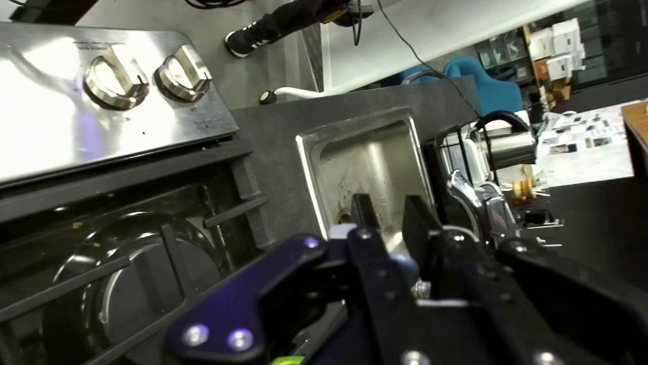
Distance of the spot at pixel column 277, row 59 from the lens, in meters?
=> 1.981
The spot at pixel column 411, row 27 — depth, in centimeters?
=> 177.8
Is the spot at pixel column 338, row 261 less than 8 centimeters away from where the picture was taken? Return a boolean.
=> false
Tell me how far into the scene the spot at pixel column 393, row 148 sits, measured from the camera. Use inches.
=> 42.1
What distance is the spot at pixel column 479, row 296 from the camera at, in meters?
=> 0.091
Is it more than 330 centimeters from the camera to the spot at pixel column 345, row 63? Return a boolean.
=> false
